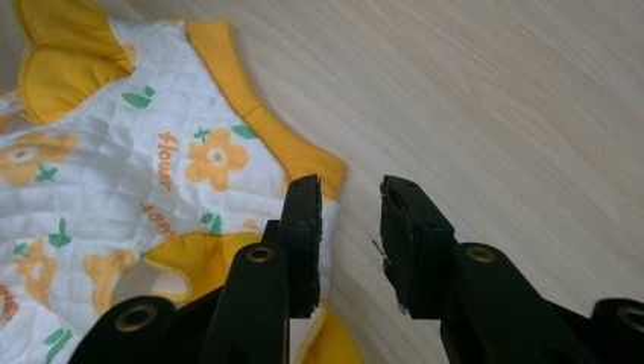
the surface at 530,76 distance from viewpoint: 7.1 in.
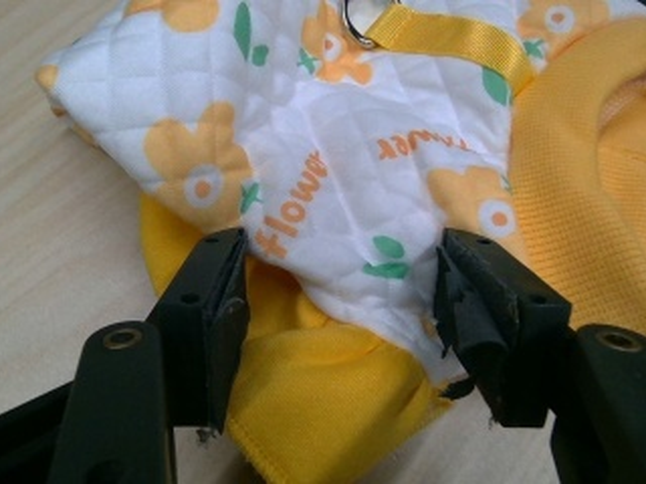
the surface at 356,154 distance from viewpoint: 3.9 in.
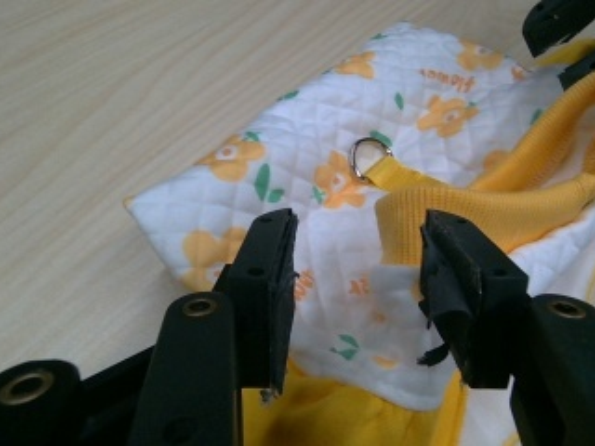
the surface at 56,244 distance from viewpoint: 6.6 in.
